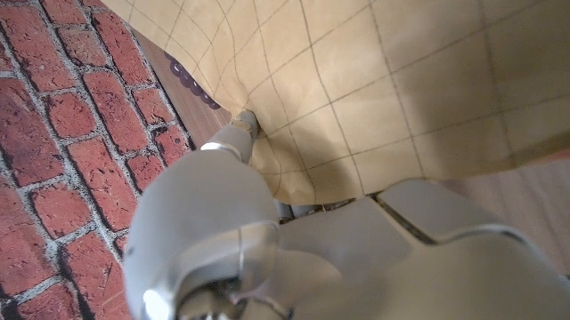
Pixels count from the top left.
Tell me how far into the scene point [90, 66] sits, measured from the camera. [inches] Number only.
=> 16.7
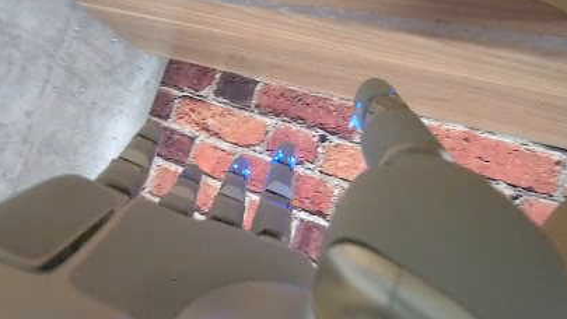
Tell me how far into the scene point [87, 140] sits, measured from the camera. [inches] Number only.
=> 23.0
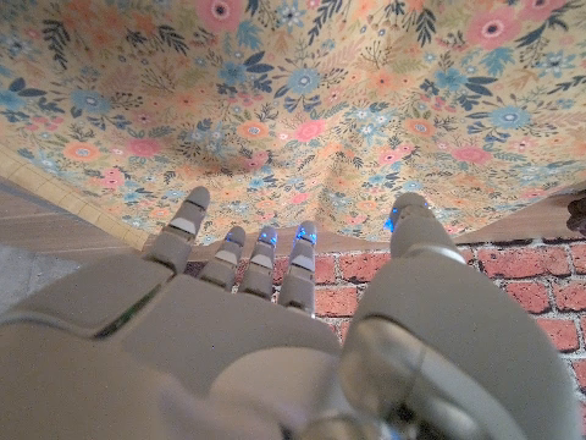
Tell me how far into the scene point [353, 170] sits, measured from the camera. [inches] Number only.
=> 10.3
